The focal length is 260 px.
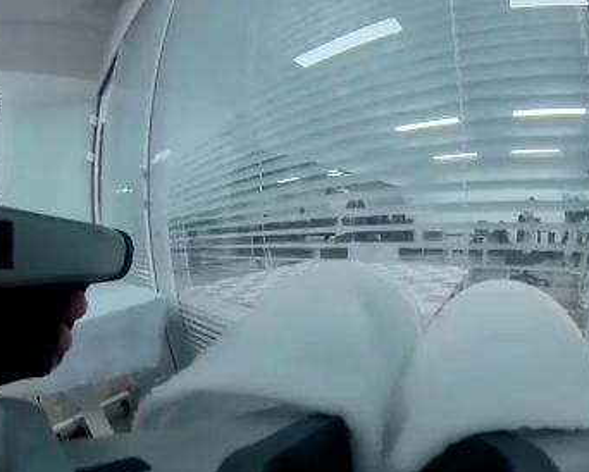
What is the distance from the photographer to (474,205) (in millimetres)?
232

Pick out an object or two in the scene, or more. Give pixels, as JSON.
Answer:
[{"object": "slippers", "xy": [407, 347]}]

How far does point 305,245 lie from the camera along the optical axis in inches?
16.28

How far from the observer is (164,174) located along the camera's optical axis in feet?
2.554

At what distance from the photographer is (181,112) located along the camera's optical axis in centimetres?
69.7

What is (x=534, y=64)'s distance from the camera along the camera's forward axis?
169 millimetres

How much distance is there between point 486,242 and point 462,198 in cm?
5.6

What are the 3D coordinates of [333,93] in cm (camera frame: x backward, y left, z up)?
(-35.7, -4.5, 20.5)

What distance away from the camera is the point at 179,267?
2.489 feet

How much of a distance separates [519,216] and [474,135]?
0.102m

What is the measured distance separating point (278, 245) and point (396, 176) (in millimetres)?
237

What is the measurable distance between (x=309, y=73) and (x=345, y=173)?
0.180m

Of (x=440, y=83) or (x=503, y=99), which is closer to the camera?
(x=503, y=99)

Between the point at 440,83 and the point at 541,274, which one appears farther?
the point at 440,83

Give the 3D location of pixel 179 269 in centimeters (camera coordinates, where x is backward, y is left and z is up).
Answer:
(-76.0, 32.5, -8.9)

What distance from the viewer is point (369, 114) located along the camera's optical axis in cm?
31.8

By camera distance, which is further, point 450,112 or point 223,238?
point 223,238

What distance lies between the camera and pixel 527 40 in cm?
17.0
